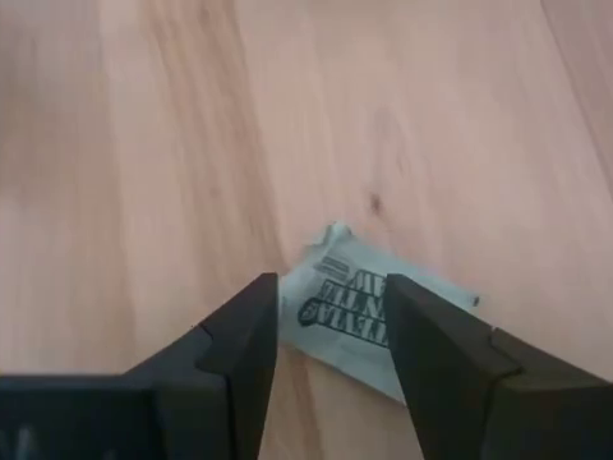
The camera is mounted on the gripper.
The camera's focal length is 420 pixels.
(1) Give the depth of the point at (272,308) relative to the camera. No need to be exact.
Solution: 9 centimeters
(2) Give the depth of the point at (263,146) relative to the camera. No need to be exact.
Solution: 13 centimeters
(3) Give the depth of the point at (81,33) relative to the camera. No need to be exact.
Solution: 14 centimeters
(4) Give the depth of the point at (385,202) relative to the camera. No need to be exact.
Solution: 12 centimeters
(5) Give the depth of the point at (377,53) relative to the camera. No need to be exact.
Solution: 13 centimeters
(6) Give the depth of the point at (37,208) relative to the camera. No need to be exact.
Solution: 13 centimeters
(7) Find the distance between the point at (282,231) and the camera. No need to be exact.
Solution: 12 centimeters
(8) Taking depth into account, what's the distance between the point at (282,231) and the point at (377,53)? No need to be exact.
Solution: 6 centimeters
